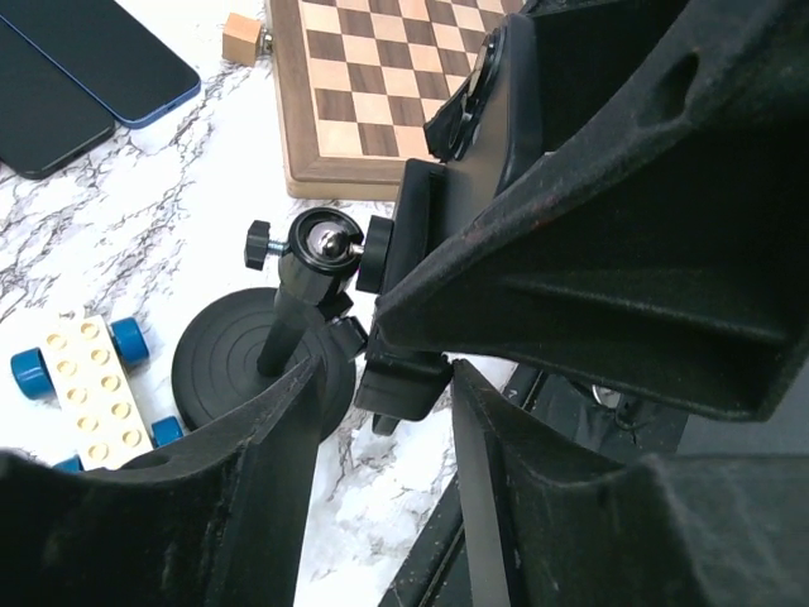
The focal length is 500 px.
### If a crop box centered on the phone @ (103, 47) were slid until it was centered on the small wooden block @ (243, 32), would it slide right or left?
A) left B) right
B)

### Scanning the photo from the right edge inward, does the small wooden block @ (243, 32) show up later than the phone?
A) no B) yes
A)

